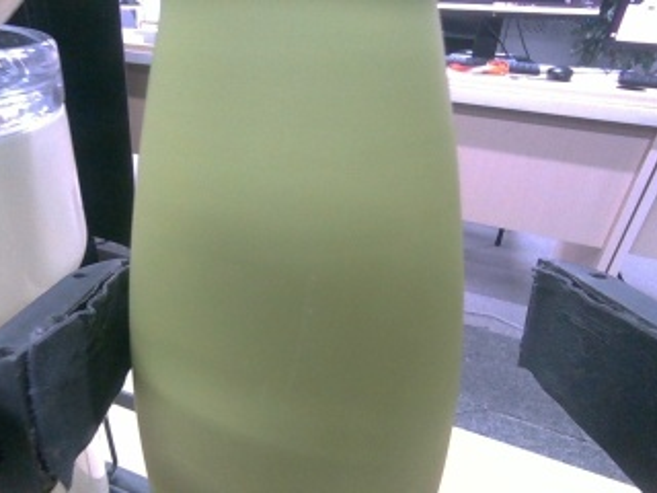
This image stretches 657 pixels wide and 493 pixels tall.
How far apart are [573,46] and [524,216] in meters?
0.744

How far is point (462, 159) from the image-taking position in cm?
133.1

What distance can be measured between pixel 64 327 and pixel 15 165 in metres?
0.063

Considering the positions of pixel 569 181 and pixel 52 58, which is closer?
pixel 52 58

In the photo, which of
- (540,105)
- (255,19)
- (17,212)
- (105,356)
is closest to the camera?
(255,19)

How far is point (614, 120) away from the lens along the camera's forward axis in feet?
3.820

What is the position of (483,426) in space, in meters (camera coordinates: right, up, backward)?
(0.387, -0.453, -1.158)

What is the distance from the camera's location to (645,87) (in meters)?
1.279

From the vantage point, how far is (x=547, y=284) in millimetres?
92

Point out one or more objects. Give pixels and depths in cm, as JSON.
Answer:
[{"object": "green bottle", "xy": [294, 247], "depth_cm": 5.9}]

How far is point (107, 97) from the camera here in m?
1.223

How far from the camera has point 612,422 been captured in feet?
0.260

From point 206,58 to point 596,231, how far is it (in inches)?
59.06

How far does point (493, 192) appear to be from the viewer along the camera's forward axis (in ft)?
4.451

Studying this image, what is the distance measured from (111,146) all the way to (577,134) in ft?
4.289

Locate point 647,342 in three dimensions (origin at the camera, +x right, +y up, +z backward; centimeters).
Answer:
(4.8, -1.4, -7.2)

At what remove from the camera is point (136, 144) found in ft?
5.240

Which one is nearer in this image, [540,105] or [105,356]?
[105,356]
